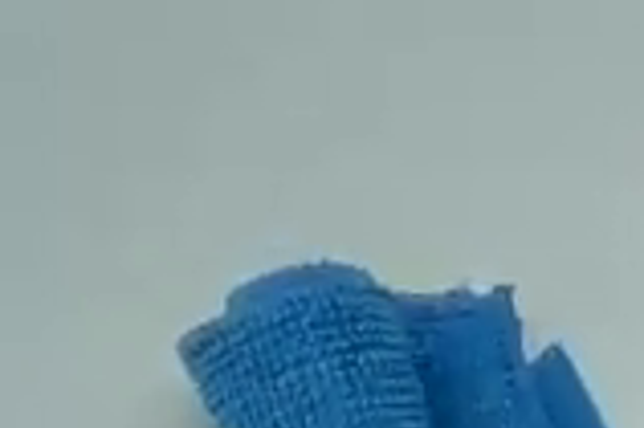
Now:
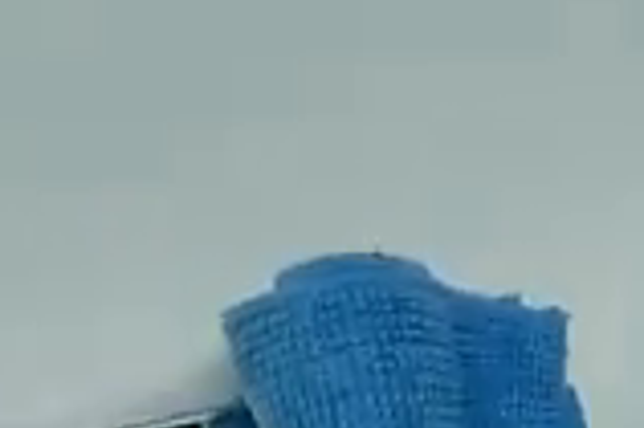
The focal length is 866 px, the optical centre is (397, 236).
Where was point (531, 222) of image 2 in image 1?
out of view
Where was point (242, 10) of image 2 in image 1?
out of view
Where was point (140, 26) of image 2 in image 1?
out of view
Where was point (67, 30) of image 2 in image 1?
out of view
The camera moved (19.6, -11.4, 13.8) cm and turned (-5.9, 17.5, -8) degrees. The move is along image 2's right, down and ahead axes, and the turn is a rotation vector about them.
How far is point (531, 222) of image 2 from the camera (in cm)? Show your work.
Match in image 1: out of view, so can't triangulate
Estimated depth ≈ 18.3 cm
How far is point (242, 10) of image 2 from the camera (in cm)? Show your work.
Match in image 1: out of view, so can't triangulate
Estimated depth ≈ 18.4 cm
